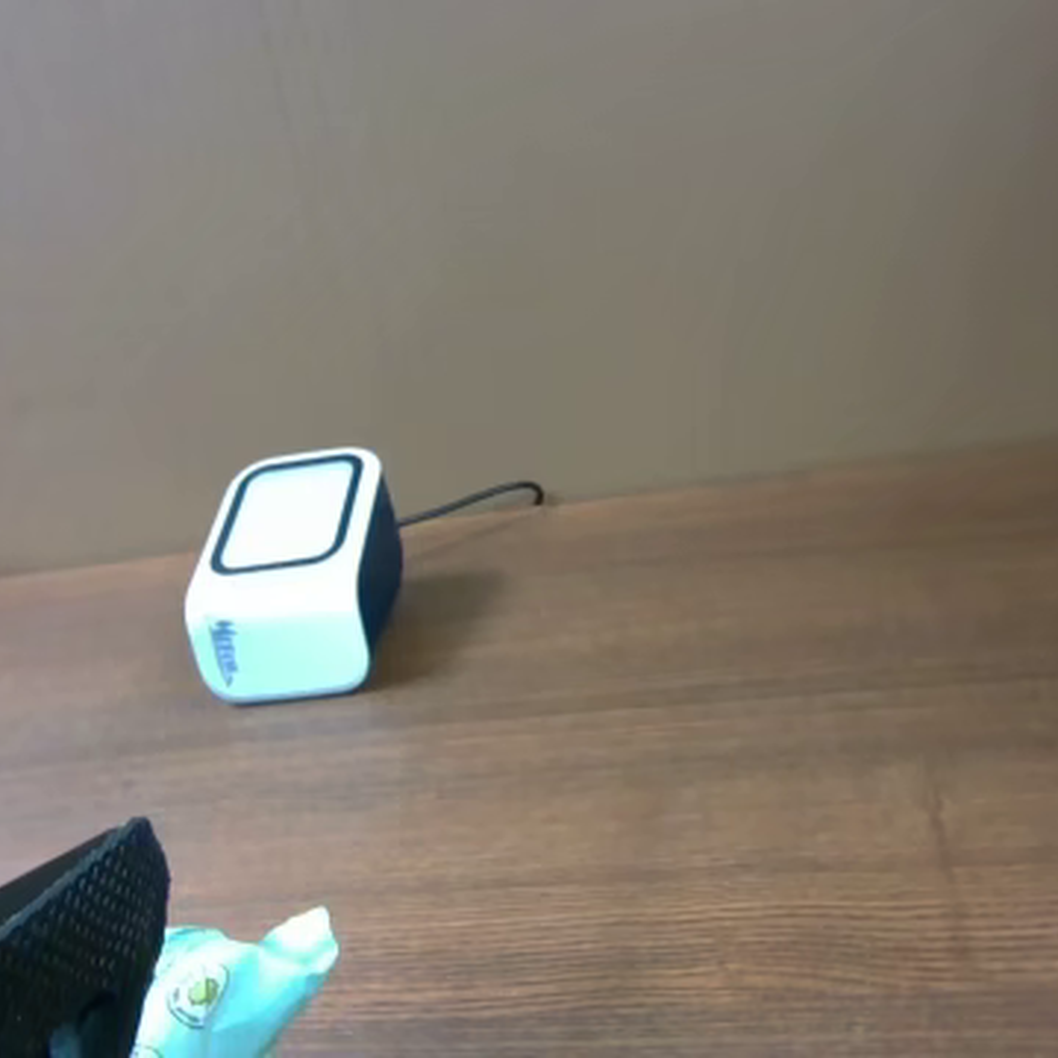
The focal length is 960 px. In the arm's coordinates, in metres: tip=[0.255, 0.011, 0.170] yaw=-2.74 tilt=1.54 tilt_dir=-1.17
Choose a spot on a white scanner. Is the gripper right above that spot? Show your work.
White scanner: at (298, 577)
Spot straight below the gripper: below the image
Offset right in the image ~ -0.181 m
Offset up in the image ~ 0.330 m
Image right, in the arm's axes = (cos(yaw), sin(yaw)) = (cos(-2.74), sin(-2.74)) = (-0.920, -0.391)
Image up, in the arm's axes = (-sin(yaw), cos(yaw)) = (0.391, -0.920)
Move = offset right * image right + offset up * image up = -0.181 * (-0.920, -0.391) + 0.330 * (0.391, -0.920) = (0.296, -0.233) m
Target = tip + move = (0.255, 0.011) + (0.296, -0.233) = (0.551, -0.222) m
Distance to move = sqrt(0.296**2 + (-0.233)**2) = 0.377 m
Lined up (within 0.02 m)? 0.377 >= 0.02, so no
